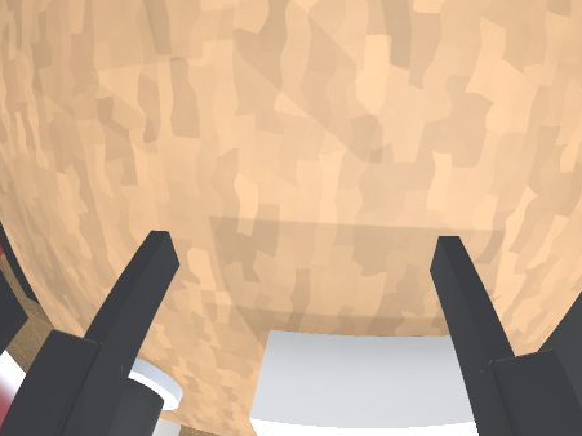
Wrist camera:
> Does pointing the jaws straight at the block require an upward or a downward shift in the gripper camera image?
down
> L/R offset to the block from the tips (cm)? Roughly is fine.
3 cm right
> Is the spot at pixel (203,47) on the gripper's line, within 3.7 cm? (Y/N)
N
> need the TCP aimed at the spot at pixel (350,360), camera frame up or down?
down
